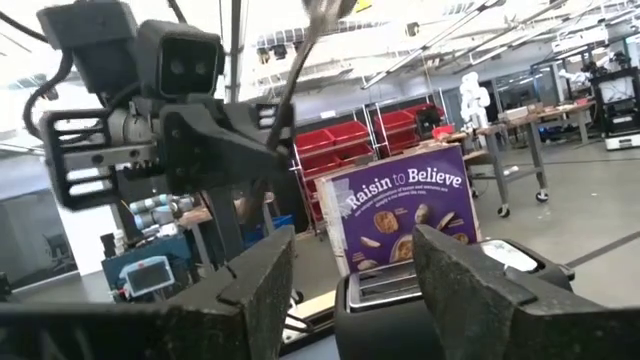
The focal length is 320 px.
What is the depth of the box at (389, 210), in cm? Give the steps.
Physical size ≈ 20.5 cm
Edges: (327, 226), (469, 190)
Apparent size = √((469 − 327)² + (226 − 190)²) = 146 px
Distance = focal length × physical size / apparent size = 320 × 20.5 / 146 = 44.9 cm
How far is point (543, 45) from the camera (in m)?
5.04
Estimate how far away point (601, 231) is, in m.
2.37
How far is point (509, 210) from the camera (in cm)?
330.2
